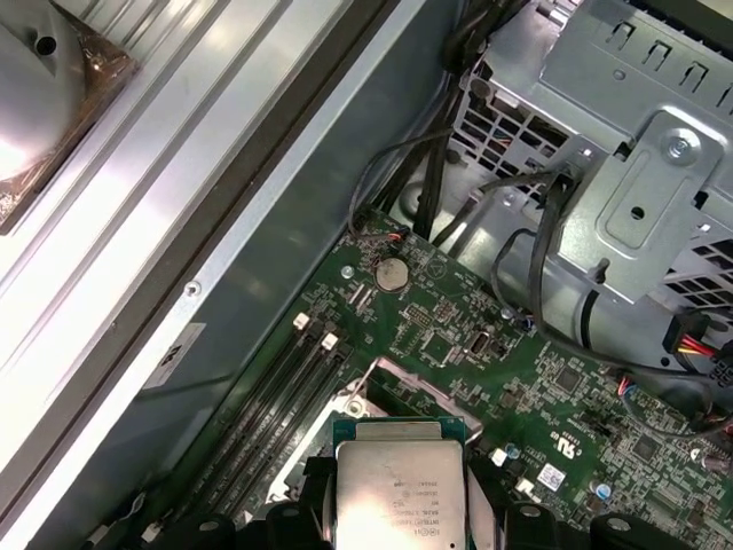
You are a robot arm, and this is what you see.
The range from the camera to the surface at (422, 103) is 27.1 centimeters.
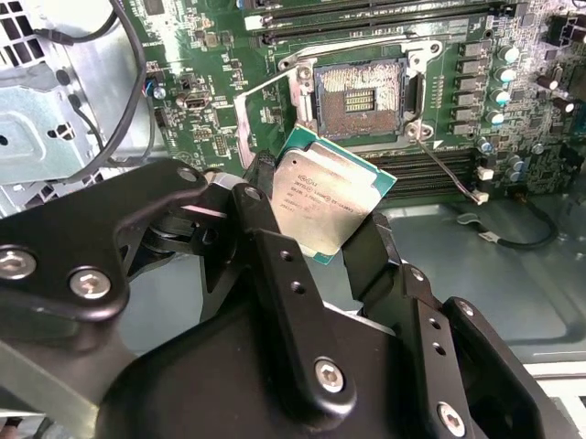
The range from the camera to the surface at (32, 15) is 22.6 centimeters.
